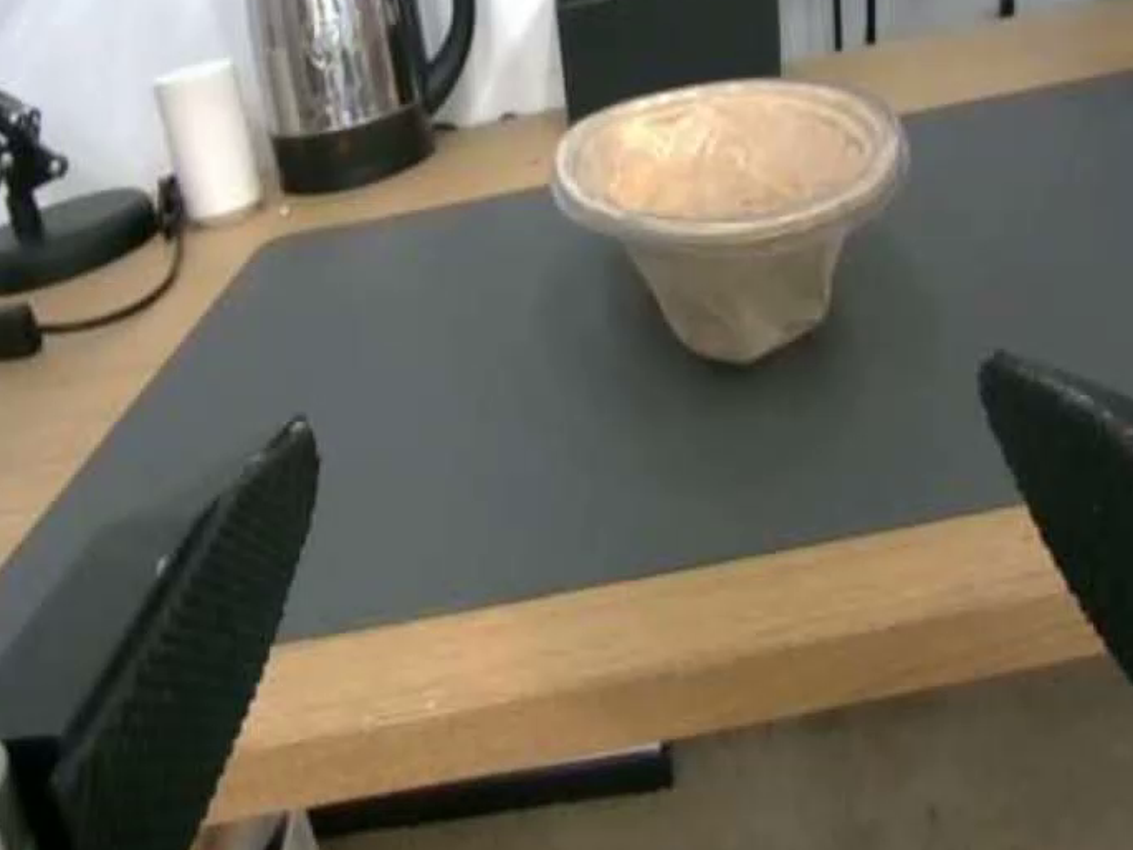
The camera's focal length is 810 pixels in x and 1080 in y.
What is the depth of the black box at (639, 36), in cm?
72.2
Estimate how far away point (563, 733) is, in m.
0.228
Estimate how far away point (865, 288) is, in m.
0.388
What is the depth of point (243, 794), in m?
0.231
